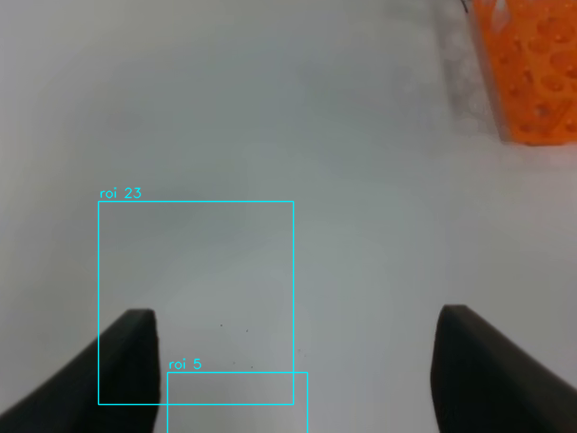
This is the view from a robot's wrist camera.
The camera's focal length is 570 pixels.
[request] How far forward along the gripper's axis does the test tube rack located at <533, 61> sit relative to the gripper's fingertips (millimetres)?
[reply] 279
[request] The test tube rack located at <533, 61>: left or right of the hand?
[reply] right
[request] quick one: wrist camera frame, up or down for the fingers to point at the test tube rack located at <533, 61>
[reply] up
